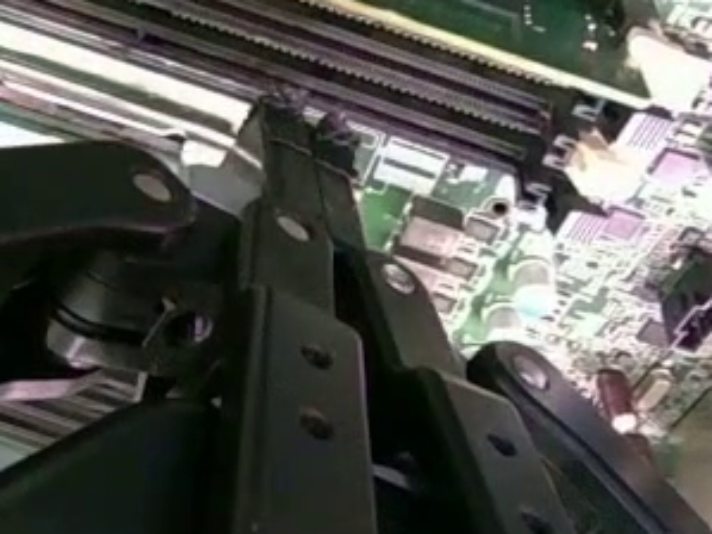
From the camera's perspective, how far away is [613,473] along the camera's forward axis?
111 millimetres

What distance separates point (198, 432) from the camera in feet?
0.277

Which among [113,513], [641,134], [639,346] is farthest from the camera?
[639,346]

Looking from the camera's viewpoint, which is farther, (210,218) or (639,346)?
(639,346)

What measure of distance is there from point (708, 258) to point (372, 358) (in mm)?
98

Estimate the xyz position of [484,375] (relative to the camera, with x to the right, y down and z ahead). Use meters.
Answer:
(0.015, 0.013, 0.122)

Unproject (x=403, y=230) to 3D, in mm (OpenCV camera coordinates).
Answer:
(8, -7, 183)

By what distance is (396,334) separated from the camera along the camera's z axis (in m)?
0.113

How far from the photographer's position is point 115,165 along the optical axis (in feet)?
0.360

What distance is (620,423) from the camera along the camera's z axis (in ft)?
0.662

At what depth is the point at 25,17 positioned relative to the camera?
0.539 feet

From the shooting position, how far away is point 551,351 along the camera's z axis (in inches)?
8.16

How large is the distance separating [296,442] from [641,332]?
0.449 ft

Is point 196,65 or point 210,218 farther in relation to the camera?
point 196,65

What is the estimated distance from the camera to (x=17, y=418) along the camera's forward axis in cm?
23.7

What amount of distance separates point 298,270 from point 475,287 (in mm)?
90

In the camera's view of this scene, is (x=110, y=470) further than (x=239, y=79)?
No

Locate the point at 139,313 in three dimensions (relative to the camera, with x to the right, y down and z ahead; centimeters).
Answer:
(-2.5, 0.5, 10.7)

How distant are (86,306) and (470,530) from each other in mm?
48

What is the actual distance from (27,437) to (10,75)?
0.110 metres

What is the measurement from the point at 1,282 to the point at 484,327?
125 millimetres

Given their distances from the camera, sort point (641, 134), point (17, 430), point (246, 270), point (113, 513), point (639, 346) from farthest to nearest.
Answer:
point (17, 430)
point (639, 346)
point (641, 134)
point (246, 270)
point (113, 513)

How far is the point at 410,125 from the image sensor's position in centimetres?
16.8
